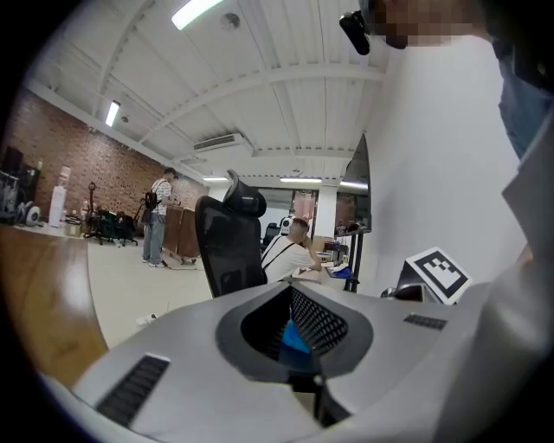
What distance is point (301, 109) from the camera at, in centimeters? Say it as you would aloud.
One hundred seventy-five centimetres
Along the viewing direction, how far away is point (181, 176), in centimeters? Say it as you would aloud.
Three hundred seventy-six centimetres
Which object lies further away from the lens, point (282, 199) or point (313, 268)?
Point (282, 199)
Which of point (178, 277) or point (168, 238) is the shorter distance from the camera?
Point (178, 277)
